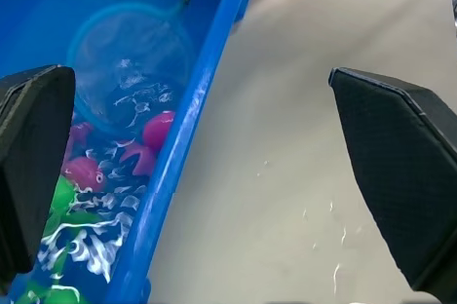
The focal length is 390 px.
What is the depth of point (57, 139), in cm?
8.4
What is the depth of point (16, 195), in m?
0.061
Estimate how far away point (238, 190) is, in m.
0.222
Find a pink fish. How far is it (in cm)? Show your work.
Location: (82, 171)
Opposite edges: (70, 161), (103, 187)
Span in pixels = √((103 - 70)² + (187 - 161)²) = 42 px
True span ≈ 2.3 cm
Depth = focal length · true span / span in pixels = 390 · 2.3 / 42 = 21.4 cm
